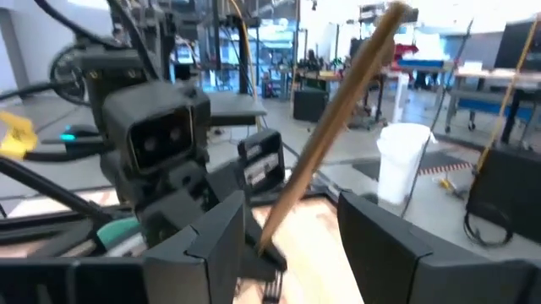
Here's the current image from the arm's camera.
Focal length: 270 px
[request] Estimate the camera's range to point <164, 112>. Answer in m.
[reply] approx. 0.17 m
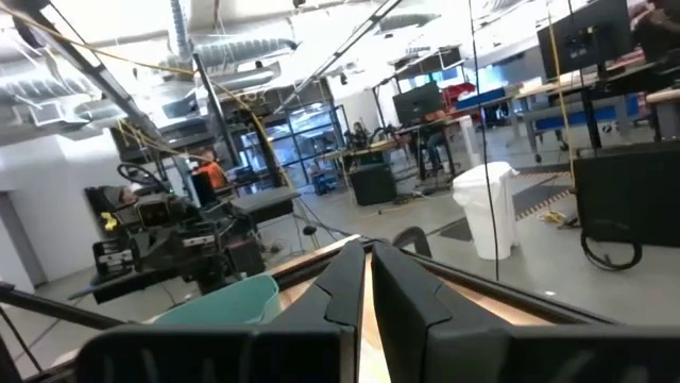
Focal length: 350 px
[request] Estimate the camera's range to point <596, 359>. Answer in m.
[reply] approx. 0.04 m
